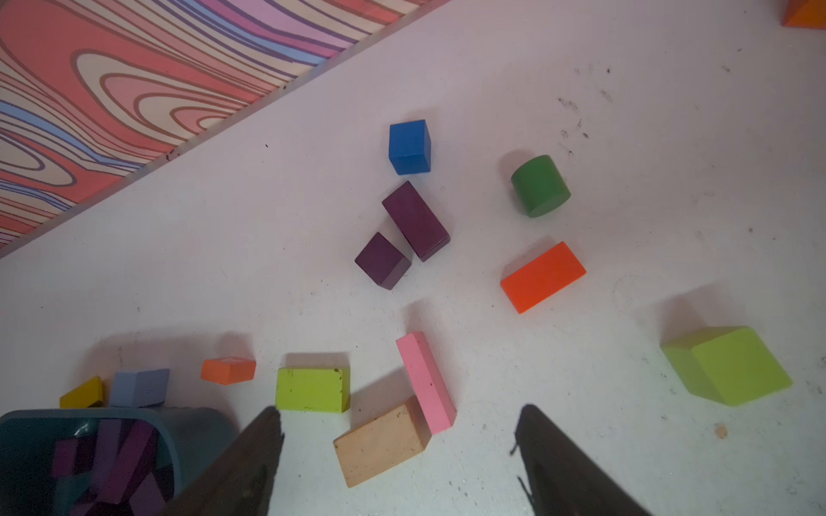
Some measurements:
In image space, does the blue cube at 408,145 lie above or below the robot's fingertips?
above
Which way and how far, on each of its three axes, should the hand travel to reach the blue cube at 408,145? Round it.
right: 1 cm, then up: 6 cm, then forward: 19 cm
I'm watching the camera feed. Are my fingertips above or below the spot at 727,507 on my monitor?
above
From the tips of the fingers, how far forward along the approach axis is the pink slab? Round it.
8 cm
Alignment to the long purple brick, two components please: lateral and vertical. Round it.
right: 1 cm, then up: 1 cm
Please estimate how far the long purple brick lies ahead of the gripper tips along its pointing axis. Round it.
16 cm
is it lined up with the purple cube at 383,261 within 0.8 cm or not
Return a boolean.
false
